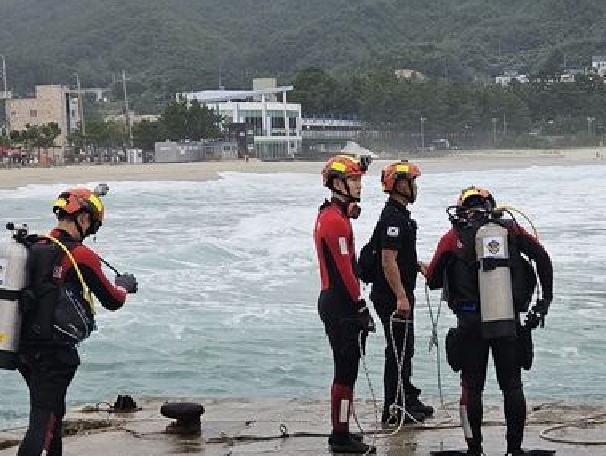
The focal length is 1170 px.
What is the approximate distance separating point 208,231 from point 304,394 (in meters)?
20.0

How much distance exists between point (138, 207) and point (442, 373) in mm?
33039

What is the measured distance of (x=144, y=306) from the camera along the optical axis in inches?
675

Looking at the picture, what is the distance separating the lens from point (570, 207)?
120 feet

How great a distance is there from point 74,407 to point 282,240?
16.5 metres

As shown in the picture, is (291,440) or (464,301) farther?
(291,440)

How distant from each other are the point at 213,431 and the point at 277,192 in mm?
46559

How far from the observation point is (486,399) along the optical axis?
397 inches

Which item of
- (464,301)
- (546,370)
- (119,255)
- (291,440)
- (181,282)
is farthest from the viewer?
(119,255)

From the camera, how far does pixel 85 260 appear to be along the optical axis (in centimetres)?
587

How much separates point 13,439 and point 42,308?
3318 millimetres

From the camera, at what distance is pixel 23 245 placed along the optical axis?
574cm

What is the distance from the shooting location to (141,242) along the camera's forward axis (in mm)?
27965

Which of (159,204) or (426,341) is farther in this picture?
(159,204)

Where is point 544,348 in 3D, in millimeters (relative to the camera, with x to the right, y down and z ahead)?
(2659, 1320, 12698)

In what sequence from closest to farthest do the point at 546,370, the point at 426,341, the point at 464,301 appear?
1. the point at 464,301
2. the point at 546,370
3. the point at 426,341

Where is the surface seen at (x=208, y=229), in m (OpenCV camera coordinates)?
(-2.53, 0.05, 31.55)

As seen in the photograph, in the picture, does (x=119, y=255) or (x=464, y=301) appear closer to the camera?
(x=464, y=301)

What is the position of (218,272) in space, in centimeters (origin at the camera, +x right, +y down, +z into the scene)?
(-152, 81, 2102)

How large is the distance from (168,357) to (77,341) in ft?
25.0

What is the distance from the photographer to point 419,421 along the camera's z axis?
8.30 metres

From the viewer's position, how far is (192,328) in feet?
49.8

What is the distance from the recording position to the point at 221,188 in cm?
6018
